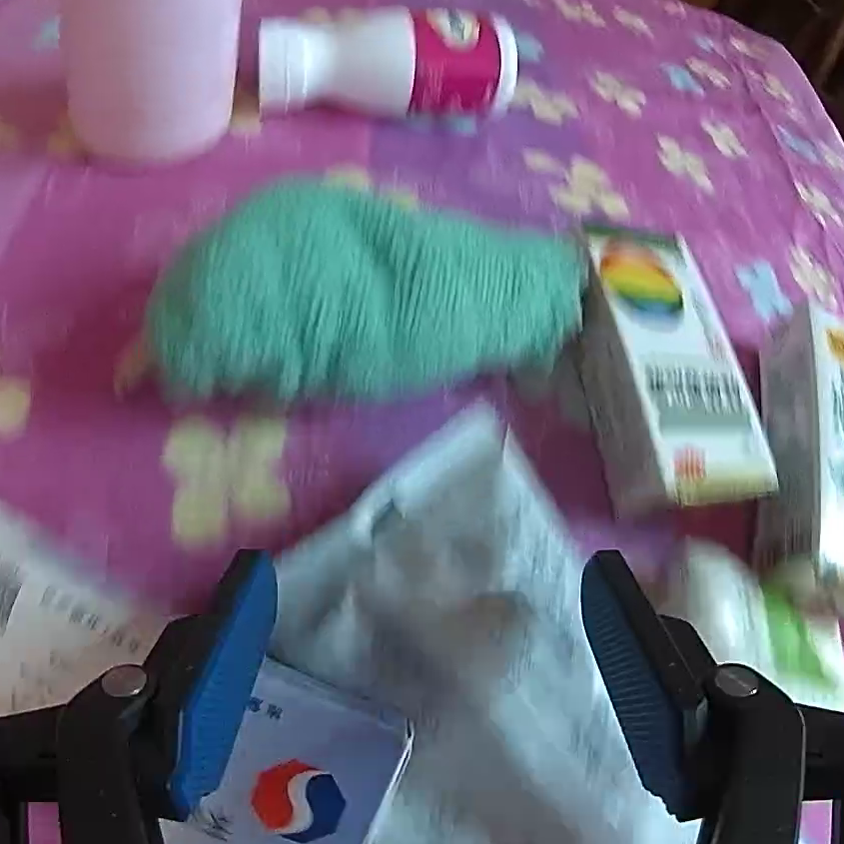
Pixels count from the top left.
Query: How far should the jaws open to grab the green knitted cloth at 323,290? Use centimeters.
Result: It measures about 5.3 cm.
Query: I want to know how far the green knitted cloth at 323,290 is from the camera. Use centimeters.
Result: Depth: 14.1 cm.
